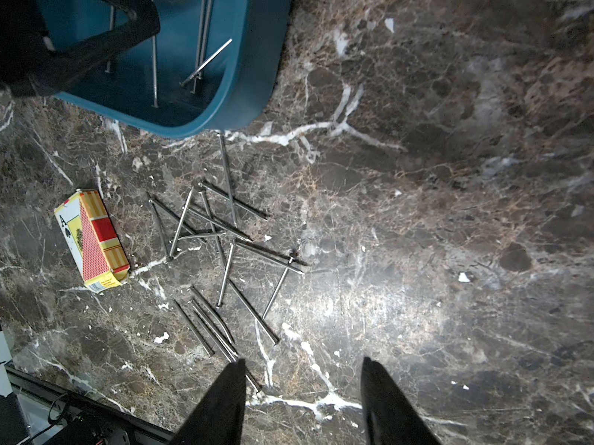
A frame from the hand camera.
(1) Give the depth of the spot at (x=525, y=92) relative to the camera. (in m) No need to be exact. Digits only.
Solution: 0.14
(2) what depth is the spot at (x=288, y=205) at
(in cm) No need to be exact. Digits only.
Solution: 21
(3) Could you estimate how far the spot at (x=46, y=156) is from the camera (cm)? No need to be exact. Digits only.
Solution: 32
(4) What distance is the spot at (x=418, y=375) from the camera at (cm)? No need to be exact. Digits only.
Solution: 19
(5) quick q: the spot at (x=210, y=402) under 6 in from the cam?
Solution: yes
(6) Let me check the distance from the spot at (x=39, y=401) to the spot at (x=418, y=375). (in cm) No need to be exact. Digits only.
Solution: 72
